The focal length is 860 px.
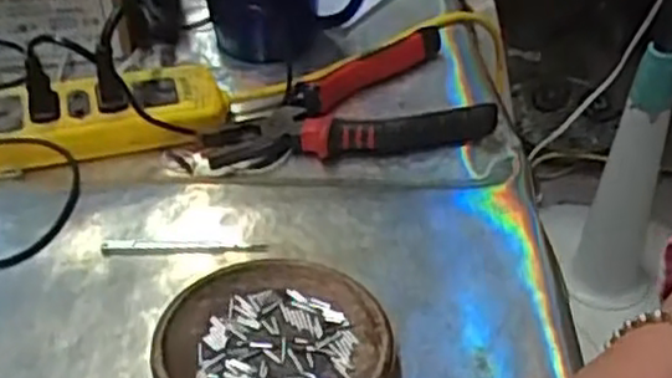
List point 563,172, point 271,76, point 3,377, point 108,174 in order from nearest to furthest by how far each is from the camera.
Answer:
point 3,377
point 108,174
point 271,76
point 563,172

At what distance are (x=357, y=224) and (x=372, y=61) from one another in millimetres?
171

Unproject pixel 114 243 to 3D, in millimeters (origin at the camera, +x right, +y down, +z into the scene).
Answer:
(-126, 31, 496)

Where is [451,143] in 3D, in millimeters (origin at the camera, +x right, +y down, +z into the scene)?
(79, -31, 592)

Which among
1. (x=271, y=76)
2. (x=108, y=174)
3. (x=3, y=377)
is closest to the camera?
(x=3, y=377)

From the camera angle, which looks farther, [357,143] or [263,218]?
[357,143]

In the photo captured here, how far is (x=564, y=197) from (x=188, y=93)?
32.49 inches

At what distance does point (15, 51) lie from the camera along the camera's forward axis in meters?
0.626

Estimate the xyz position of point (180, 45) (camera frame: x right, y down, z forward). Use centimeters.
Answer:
(-11.7, -10.8, 66.3)

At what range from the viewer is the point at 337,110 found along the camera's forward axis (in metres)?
0.604

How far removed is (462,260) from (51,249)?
233 mm

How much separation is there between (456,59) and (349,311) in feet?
0.983

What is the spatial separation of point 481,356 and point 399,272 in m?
0.069

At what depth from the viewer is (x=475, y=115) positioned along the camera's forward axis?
581mm

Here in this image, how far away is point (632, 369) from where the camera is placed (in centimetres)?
28.6

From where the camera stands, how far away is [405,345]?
44.2 cm

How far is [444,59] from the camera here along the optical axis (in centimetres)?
66.5

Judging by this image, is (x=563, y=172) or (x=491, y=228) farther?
(x=563, y=172)

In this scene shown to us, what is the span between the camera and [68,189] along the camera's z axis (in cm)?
53.1

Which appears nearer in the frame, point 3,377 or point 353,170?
point 3,377

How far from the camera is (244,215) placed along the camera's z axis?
51.4 cm

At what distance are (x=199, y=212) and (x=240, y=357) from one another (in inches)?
4.50

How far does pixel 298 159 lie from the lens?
1.869 feet
